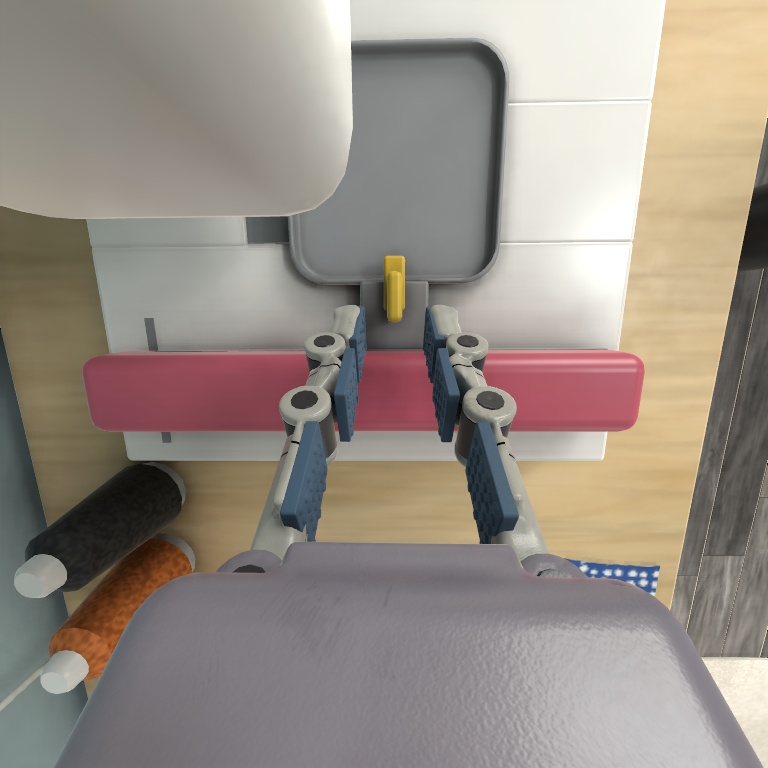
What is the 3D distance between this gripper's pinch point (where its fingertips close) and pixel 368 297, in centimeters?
6.8

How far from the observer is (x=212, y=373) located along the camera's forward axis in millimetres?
179

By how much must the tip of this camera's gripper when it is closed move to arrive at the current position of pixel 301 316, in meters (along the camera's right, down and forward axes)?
(-0.057, -0.029, 0.074)

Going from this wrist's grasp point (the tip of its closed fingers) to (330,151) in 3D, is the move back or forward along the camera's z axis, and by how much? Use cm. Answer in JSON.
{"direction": "back", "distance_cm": 5.8}

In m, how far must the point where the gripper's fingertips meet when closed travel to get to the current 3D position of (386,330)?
0.062

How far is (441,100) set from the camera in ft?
0.605

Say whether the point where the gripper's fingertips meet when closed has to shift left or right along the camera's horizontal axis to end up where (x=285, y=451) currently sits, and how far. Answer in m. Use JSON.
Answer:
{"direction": "left", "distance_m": 0.032}

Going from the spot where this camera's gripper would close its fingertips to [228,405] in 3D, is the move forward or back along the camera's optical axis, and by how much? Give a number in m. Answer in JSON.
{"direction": "forward", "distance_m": 0.044}

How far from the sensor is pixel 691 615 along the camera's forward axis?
123.5cm

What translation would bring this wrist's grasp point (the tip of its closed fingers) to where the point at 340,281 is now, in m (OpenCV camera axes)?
(-0.030, -0.046, 0.059)

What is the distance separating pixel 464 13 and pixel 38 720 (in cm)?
68.1

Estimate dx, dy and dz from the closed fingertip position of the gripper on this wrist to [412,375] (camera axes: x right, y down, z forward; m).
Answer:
(0.010, 0.010, 0.038)

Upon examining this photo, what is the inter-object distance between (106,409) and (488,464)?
20.6cm

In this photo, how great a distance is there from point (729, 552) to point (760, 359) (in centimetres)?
68.5

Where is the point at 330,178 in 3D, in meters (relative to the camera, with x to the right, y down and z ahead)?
(-0.014, -0.056, 0.091)

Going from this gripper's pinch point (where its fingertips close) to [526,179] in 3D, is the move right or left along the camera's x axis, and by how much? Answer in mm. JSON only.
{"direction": "right", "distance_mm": 78}

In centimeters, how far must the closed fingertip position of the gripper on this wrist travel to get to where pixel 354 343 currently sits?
2.0

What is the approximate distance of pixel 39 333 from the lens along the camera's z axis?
0.951ft

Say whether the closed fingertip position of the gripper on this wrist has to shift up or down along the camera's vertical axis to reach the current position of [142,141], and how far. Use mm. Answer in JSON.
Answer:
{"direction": "up", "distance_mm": 27}

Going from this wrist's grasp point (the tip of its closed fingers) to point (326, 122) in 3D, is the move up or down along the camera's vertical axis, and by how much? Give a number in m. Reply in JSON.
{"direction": "up", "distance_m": 0.041}
